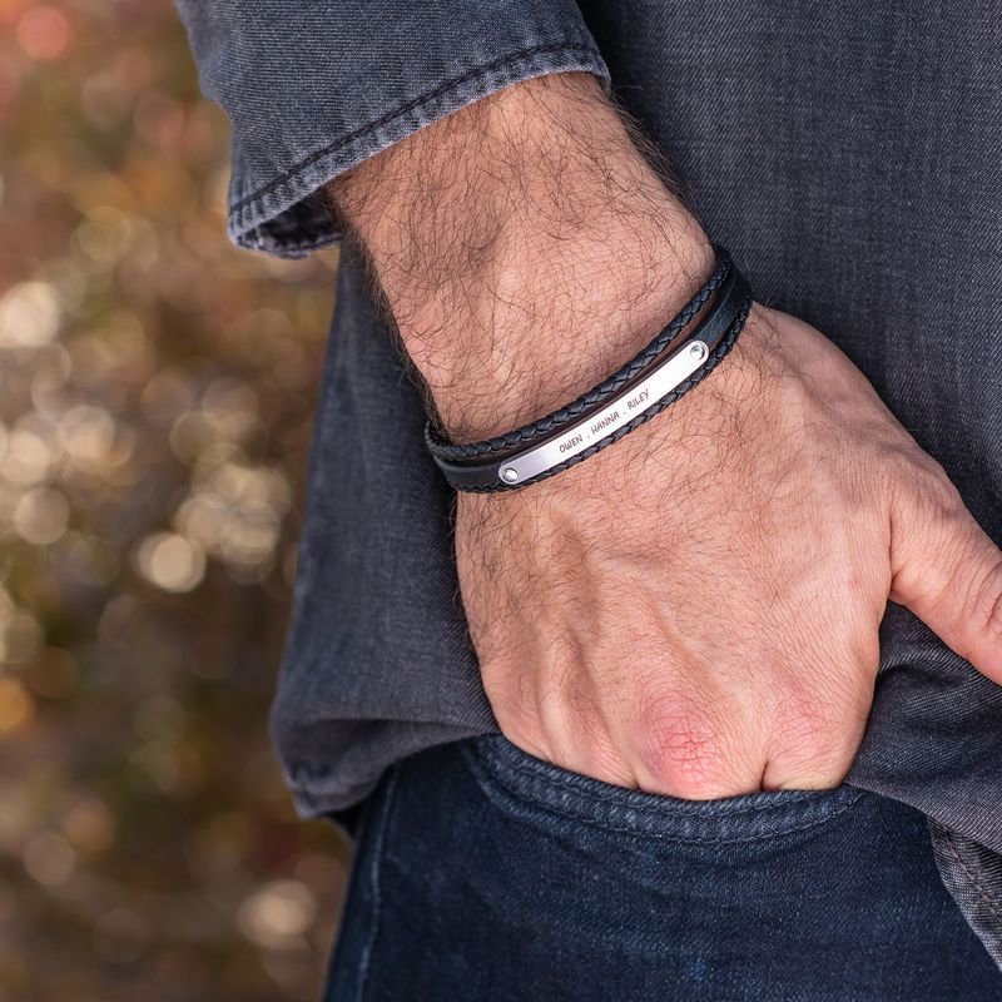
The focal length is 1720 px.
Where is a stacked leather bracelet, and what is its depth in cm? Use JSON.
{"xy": [608, 397], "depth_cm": 34.7}
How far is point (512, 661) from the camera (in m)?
0.379
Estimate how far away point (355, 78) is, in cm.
35.5
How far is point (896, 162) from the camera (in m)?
0.358
